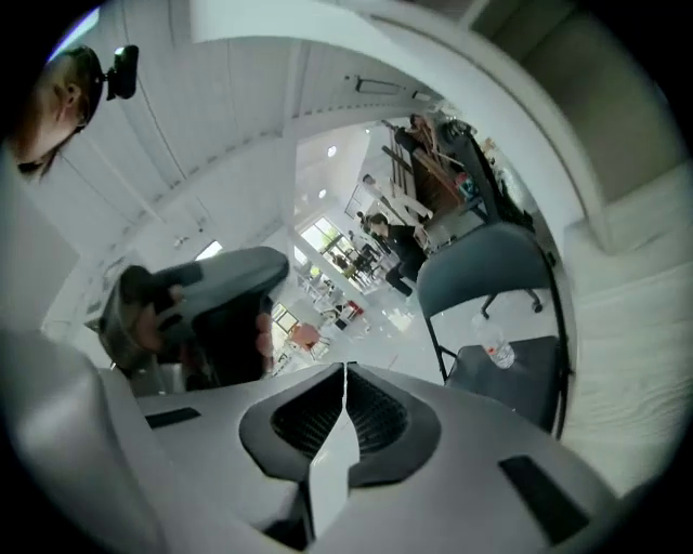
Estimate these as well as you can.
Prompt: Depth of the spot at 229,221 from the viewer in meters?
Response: Approximately 2.18 meters.

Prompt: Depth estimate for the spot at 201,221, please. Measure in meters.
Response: Approximately 1.73 meters.

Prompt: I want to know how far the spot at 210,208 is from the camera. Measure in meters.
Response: Approximately 1.71 meters.

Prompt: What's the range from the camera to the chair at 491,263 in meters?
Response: Approximately 0.35 meters.

